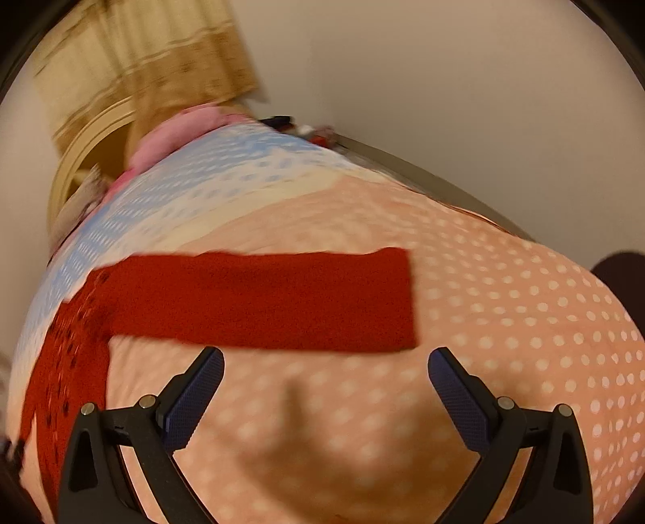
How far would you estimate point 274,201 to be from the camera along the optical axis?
33.2 centimetres

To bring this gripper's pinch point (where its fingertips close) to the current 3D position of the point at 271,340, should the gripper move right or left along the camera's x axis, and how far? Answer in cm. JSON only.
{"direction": "left", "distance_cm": 4.1}

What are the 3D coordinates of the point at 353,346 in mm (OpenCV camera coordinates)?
(20, 47, 166)

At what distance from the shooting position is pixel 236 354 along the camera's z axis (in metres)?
0.177

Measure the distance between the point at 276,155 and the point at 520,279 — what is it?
0.466 m

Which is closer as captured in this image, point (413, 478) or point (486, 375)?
point (413, 478)

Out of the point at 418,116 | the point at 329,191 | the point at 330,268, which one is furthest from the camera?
the point at 418,116

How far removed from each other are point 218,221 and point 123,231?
36.5 centimetres

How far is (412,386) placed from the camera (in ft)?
0.464

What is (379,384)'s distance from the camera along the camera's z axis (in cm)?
14.7

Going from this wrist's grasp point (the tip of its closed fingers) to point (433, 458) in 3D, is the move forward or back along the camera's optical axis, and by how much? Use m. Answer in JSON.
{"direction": "back", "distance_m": 0.022}

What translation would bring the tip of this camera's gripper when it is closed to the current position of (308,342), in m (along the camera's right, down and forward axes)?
(-0.013, 0.009, 0.043)

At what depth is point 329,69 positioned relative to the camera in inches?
49.62

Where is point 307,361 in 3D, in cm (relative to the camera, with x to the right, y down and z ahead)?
(-1.2, 5.8, 16.5)

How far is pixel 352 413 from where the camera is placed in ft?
0.450

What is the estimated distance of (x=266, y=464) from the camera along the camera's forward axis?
118mm

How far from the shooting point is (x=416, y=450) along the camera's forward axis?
0.373ft

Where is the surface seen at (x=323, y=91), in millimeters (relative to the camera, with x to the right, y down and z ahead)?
(-8, -1413, 1498)

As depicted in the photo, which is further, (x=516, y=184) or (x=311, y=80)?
(x=311, y=80)

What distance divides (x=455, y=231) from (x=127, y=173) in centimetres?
174.6

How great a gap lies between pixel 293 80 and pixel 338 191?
5.569ft

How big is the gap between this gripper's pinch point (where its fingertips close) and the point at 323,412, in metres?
0.049

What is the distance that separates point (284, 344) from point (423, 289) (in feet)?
0.389

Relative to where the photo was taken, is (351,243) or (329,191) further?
(329,191)

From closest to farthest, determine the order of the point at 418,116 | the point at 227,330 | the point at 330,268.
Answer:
the point at 227,330, the point at 330,268, the point at 418,116

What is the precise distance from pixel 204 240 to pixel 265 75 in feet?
5.549

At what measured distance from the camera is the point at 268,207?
1.059 ft
